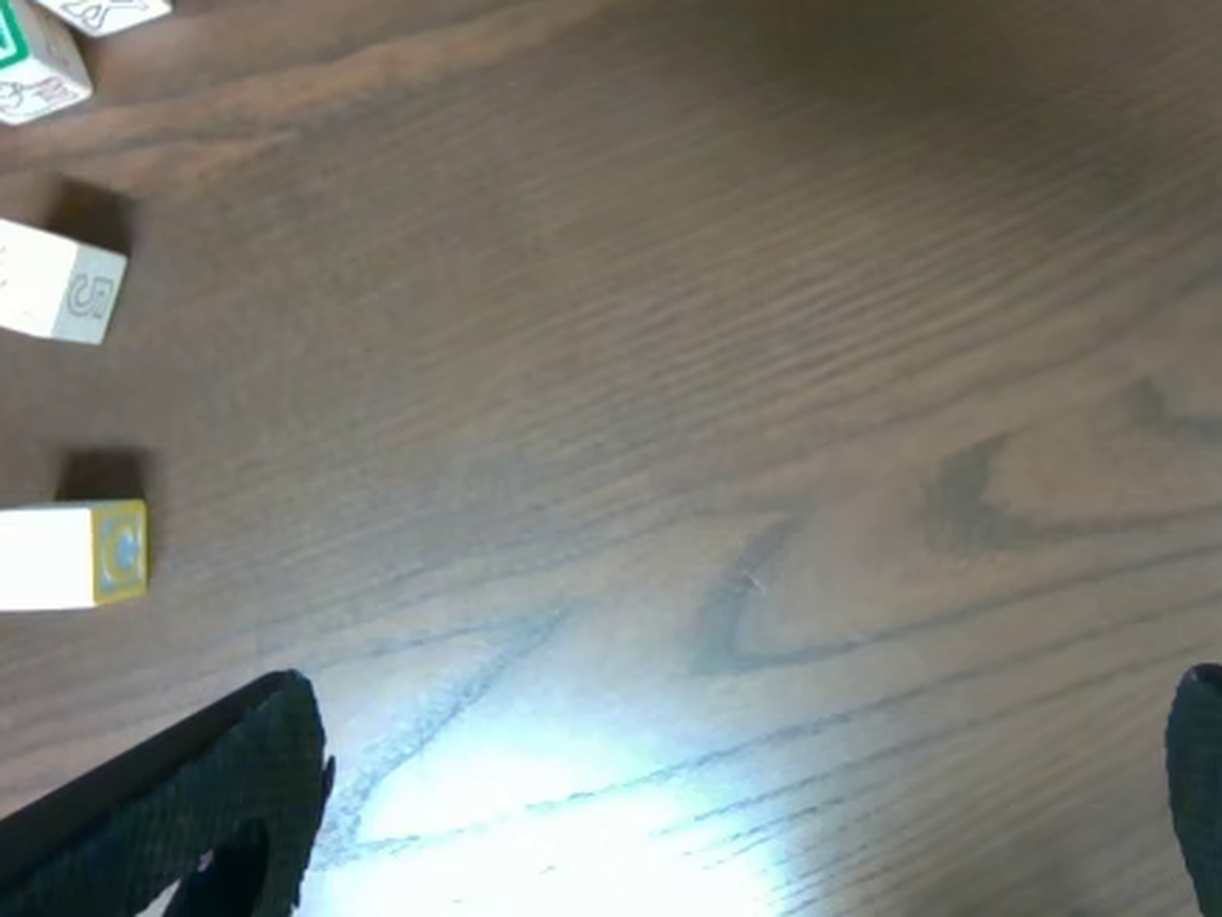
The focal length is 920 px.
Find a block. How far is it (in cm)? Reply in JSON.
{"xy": [40, 280], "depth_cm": 27.2}
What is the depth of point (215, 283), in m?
0.30
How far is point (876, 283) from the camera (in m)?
0.32
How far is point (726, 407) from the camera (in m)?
0.31
